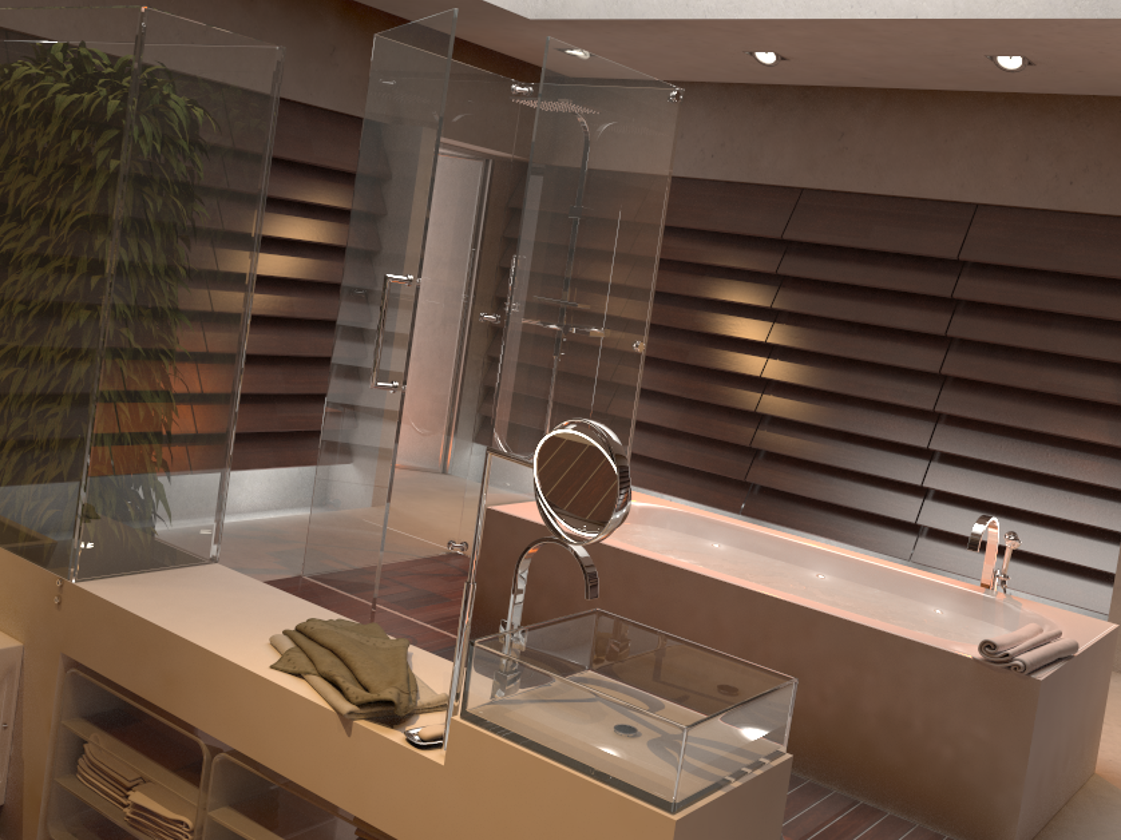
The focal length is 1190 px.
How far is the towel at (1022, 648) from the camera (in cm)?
335.0
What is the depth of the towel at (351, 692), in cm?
218.9
